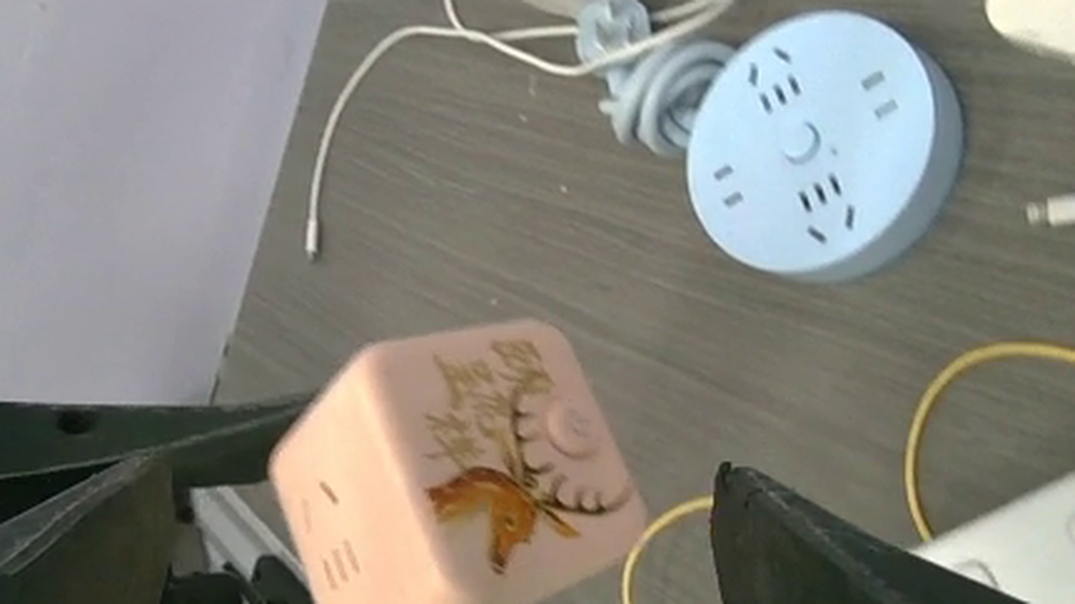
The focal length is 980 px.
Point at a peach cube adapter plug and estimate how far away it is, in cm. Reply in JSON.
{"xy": [452, 480], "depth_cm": 18.7}
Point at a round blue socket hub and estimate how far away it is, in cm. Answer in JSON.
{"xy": [829, 131], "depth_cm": 36.4}
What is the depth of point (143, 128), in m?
0.73
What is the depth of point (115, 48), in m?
0.70
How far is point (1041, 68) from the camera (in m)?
0.34
